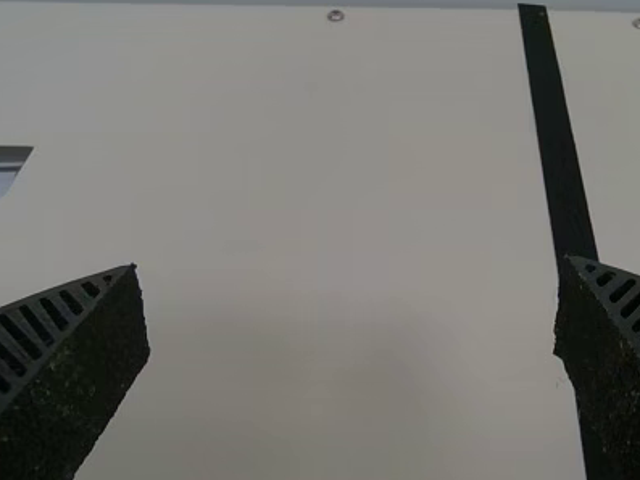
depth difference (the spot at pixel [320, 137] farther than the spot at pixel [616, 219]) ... 7.2 cm
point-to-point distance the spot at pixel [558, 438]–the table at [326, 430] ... 10.9 cm
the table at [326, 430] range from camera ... 29.6 cm
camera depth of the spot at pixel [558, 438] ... 27.9 cm
